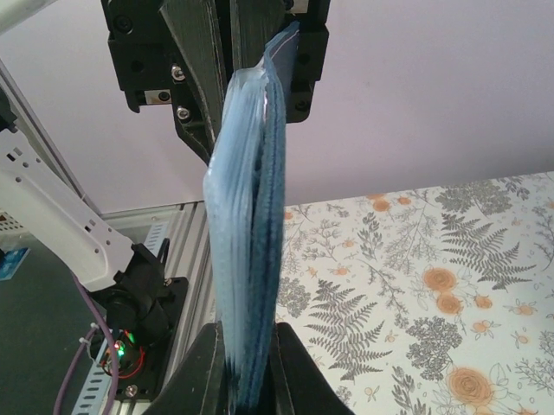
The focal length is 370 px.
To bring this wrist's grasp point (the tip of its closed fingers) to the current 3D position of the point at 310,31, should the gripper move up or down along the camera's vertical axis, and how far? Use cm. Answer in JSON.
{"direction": "up", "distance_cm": 11.8}

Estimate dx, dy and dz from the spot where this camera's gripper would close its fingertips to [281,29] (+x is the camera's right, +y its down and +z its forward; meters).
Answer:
(0.008, -0.111, 0.066)

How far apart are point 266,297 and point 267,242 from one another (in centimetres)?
1.0

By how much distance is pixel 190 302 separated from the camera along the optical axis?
0.572 m

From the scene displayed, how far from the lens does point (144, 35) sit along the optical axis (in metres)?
0.152

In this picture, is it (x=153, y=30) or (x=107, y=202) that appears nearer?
(x=153, y=30)

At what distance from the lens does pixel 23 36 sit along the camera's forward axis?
0.567 meters

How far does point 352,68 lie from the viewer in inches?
23.07

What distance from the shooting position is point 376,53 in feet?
1.875

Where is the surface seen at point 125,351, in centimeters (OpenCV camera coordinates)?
(-21.2, 20.1, 49.8)

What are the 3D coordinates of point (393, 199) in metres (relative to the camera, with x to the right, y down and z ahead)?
(0.201, -0.014, 0.668)

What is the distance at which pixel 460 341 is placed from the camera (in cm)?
45.2

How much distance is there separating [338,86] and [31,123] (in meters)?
0.556

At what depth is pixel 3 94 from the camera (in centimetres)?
33.4

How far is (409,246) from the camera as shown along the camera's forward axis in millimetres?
578

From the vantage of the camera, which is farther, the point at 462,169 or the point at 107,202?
the point at 107,202

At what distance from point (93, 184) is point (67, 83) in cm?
22.0

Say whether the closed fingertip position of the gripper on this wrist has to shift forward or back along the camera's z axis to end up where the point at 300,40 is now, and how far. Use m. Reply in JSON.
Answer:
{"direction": "forward", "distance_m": 0.084}

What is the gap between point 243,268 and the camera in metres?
0.064

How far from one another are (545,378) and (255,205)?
478mm

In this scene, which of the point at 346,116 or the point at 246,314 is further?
the point at 346,116

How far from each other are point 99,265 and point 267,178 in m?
0.397

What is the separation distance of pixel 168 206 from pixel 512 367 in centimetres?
63.5

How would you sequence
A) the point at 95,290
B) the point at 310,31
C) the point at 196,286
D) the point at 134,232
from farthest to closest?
1. the point at 134,232
2. the point at 196,286
3. the point at 95,290
4. the point at 310,31

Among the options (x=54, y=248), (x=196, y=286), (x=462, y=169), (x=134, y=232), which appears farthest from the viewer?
(x=134, y=232)

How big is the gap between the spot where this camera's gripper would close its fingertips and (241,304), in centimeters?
3.4

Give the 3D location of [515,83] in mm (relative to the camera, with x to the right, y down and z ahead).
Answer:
(361, -189, 596)
